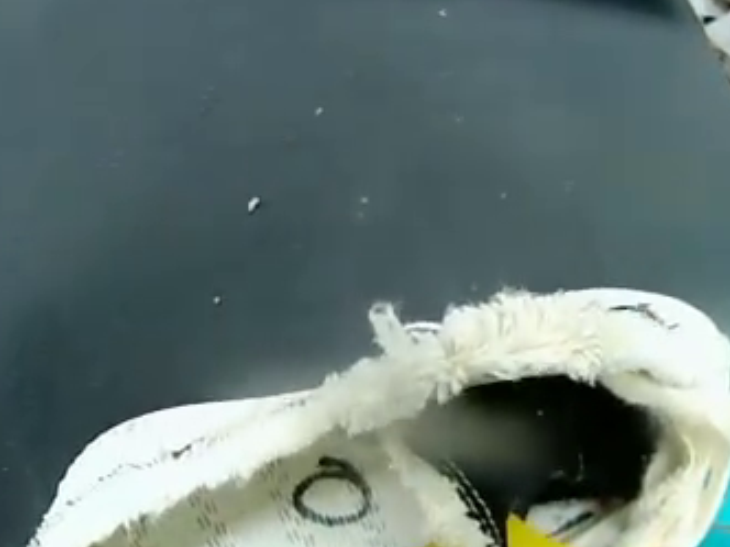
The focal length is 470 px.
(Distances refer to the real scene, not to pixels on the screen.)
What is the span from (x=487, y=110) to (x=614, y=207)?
0.08m

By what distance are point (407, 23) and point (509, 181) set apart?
0.08 metres

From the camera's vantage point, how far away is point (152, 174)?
5.59 inches

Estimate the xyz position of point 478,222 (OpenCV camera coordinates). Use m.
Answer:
(0.043, -0.020, 0.177)

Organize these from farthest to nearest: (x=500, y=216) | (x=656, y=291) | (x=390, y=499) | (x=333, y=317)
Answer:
1. (x=656, y=291)
2. (x=500, y=216)
3. (x=333, y=317)
4. (x=390, y=499)

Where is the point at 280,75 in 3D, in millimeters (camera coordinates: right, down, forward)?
(-35, -73, 161)

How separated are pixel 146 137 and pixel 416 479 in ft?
0.47

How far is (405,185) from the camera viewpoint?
170mm

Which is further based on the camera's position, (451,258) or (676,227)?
(676,227)

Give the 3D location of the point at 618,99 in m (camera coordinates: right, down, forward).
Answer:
(0.134, -0.105, 0.222)

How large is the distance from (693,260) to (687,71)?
0.513 ft

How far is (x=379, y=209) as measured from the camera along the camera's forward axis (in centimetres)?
16.5

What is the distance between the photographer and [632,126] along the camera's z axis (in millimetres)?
222

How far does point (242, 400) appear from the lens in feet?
0.45

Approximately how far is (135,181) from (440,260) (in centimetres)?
11.3

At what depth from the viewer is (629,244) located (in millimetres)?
205

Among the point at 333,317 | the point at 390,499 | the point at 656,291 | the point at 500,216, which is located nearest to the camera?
the point at 390,499

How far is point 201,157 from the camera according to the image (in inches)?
5.82

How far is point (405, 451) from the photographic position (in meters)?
0.13

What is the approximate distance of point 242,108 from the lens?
0.15m

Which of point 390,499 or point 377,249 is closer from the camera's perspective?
point 390,499

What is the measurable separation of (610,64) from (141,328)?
0.26 m

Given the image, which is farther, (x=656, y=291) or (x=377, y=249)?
(x=656, y=291)
